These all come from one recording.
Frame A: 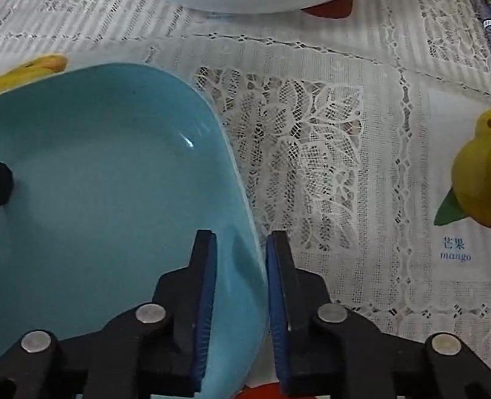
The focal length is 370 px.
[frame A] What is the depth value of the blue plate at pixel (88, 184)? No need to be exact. 6 in.
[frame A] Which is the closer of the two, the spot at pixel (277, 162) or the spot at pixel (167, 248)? The spot at pixel (167, 248).
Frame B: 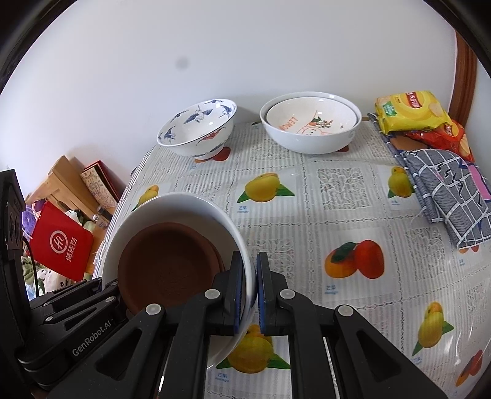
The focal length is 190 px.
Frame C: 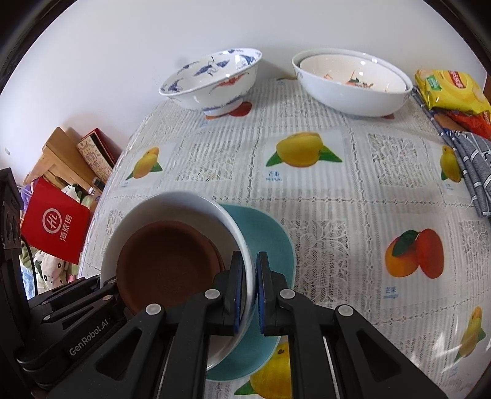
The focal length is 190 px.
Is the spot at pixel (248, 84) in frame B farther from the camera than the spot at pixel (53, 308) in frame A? Yes.
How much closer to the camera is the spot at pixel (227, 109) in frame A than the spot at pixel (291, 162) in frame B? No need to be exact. 6 in.
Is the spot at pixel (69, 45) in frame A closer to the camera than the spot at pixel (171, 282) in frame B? No.
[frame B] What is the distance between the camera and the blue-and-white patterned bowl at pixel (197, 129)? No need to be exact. 17 in.
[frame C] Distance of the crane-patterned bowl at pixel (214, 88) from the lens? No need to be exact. 8 in.
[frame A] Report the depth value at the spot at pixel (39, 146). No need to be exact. 6 in.
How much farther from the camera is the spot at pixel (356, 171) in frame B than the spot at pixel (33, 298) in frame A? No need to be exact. 6 in.
